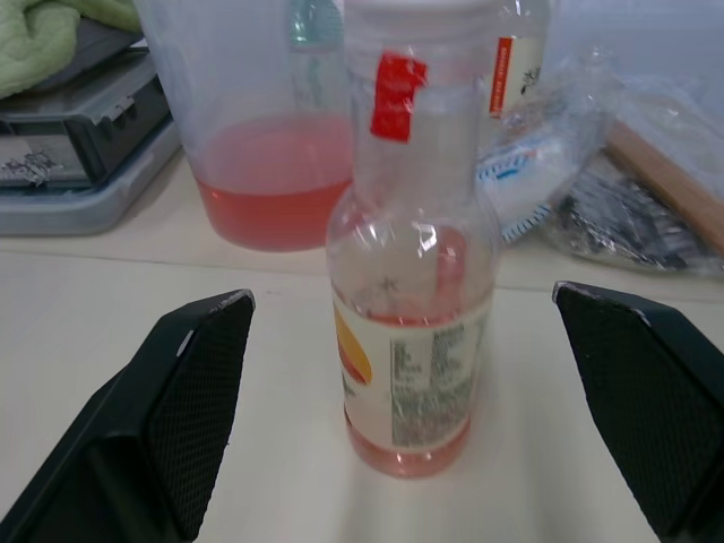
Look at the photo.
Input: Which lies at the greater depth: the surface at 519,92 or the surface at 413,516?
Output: The surface at 519,92
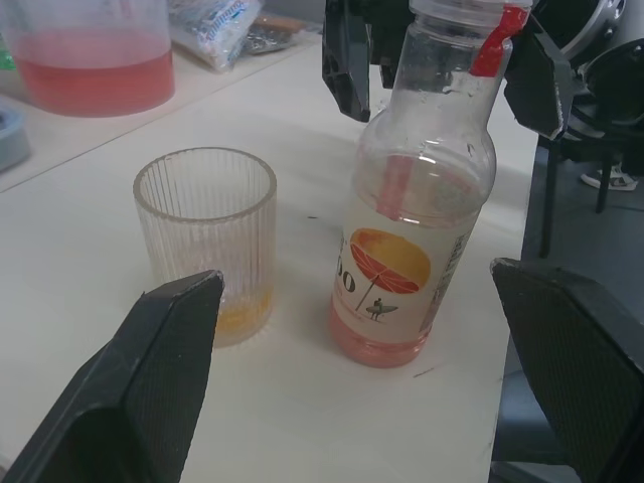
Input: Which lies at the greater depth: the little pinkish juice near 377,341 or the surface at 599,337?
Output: The little pinkish juice near 377,341
